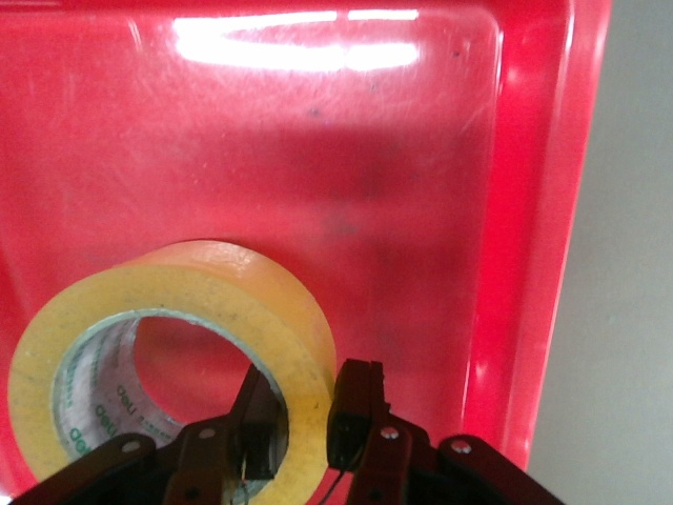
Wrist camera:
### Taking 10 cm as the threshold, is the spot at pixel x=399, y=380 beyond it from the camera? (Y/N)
Y

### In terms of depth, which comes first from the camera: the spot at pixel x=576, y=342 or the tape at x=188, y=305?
The tape at x=188, y=305

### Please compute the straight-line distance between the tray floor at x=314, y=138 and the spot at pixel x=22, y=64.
~11.6 cm

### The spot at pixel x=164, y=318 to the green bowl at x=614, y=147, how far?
I don't see the green bowl anywhere in the frame.

